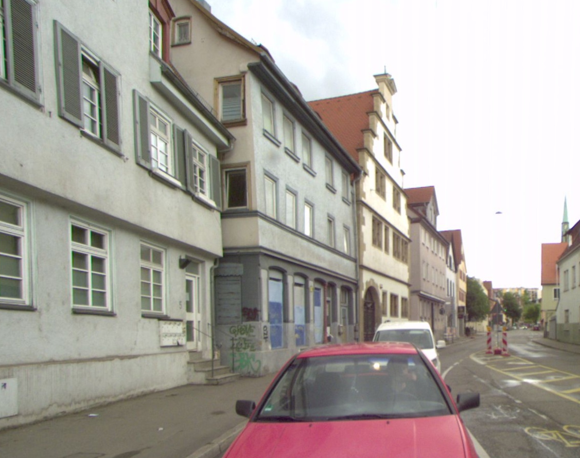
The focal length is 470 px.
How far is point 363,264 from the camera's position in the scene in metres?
24.5

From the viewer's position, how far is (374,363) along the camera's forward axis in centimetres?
395

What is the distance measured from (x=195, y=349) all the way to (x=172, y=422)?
528 centimetres

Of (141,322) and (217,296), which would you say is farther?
(217,296)

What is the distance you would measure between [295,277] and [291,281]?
60cm

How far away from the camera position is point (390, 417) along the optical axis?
11.0ft

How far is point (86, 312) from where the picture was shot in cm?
960

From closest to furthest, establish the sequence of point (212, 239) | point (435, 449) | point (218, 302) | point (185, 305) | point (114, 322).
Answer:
point (435, 449) → point (114, 322) → point (185, 305) → point (212, 239) → point (218, 302)

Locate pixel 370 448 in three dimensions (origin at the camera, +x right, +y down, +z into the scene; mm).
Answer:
(490, 1375, 2750)

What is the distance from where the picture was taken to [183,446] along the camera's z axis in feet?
21.1

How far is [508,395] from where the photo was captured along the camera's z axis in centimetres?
983

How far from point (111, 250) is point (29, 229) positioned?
77.6 inches

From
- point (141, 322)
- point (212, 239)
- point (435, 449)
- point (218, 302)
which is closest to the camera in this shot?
point (435, 449)

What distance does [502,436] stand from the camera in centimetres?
596

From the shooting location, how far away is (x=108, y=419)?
880 cm

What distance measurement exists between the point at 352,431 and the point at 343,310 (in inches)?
767

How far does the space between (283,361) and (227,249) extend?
3.94m

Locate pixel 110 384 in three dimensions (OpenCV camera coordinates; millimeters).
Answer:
(-3329, 3013, 9595)

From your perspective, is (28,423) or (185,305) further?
(185,305)

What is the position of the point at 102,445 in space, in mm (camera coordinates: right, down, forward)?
(-2538, 3013, 6779)

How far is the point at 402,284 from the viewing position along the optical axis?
31.1 m

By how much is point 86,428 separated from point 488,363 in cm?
1594

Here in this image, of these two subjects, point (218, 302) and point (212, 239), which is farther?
point (218, 302)
